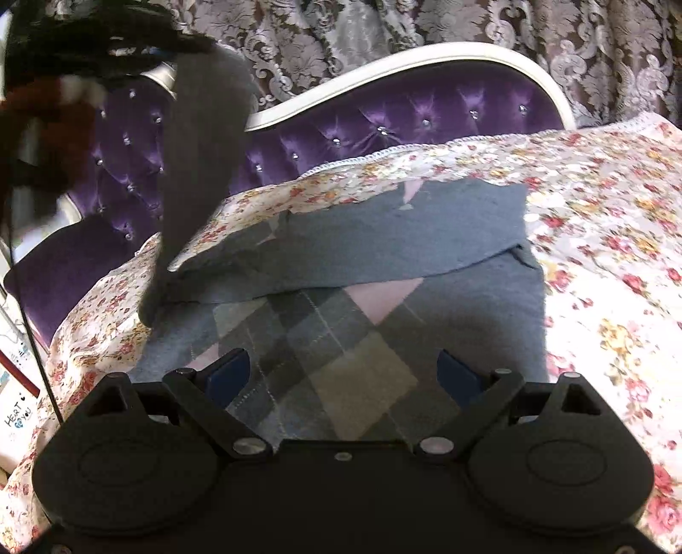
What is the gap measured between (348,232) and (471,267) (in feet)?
0.47

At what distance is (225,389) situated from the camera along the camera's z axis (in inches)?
4.10

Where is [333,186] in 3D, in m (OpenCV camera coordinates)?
(-0.017, -0.145, 0.484)

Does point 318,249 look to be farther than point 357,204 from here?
No

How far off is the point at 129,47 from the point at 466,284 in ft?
0.96

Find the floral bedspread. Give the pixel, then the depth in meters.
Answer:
[597,255], 0.195 meters

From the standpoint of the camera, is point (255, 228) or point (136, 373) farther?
point (255, 228)

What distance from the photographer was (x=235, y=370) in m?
0.11

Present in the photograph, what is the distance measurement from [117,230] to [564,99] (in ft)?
3.41

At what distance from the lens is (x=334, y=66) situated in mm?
519

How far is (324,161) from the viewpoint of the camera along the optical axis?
1.953 ft

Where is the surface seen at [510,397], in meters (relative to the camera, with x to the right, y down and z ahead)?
(0.044, 0.031, 0.072)

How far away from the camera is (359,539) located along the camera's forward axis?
3.5cm

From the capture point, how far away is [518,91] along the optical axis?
0.44 m

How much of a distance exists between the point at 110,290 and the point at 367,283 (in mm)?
506

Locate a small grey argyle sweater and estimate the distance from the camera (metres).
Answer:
(341, 323), 0.228 metres

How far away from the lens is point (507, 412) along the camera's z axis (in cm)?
6.9

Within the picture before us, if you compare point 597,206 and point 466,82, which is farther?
point 466,82

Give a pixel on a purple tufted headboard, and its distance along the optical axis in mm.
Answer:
(383, 124), 529 mm

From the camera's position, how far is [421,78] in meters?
0.48
